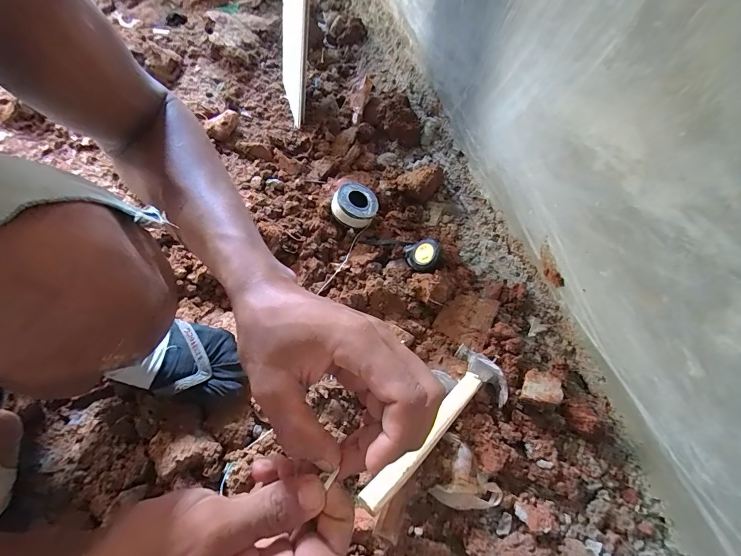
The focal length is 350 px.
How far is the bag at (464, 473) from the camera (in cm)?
51.0
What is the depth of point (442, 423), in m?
0.467
